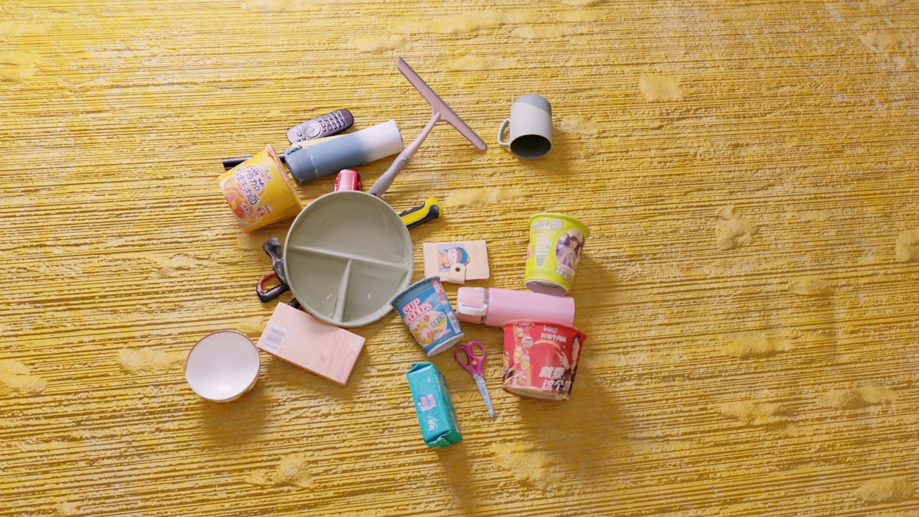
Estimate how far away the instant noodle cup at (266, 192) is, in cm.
116.5
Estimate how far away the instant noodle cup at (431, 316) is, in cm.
110.0
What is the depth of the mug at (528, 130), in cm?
130.4
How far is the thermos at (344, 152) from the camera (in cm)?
124.9
